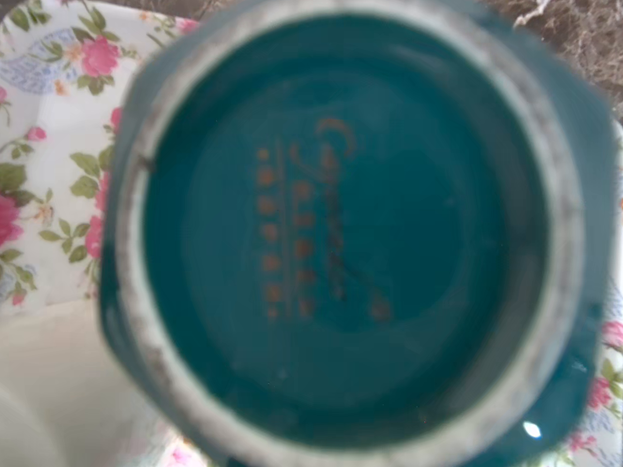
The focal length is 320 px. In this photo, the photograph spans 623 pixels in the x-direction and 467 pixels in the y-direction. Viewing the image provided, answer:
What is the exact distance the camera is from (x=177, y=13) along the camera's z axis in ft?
0.508

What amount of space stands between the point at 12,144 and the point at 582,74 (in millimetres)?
292

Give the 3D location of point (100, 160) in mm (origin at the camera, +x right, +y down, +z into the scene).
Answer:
(-96, -31, 144)

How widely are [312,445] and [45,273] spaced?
0.137 meters

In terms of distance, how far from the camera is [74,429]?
7.5 centimetres

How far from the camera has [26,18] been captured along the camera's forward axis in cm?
13.2

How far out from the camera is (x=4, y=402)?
6.7cm

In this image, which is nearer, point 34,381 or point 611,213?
point 34,381

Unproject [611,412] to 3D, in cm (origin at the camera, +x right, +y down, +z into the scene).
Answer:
(14.2, 7.9, 15.5)

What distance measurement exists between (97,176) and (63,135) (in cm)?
2.4

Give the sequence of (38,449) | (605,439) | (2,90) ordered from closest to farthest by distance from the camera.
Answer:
(38,449) → (2,90) → (605,439)

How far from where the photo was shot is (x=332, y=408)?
0.071 m

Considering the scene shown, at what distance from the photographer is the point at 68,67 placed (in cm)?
14.5

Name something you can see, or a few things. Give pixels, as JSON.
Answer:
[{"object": "teal mug", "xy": [340, 232]}]

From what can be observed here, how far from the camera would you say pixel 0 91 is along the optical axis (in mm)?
131

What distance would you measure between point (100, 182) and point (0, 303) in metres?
0.063

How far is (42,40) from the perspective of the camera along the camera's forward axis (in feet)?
0.457

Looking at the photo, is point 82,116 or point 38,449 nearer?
point 38,449
